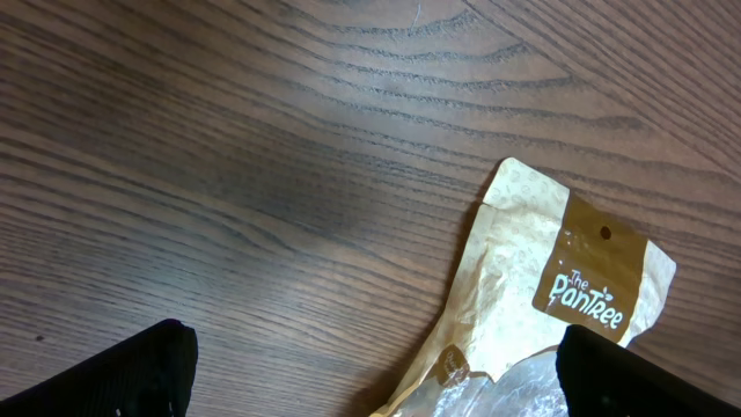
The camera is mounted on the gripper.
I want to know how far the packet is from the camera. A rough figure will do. 195 millimeters
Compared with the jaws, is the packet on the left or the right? right
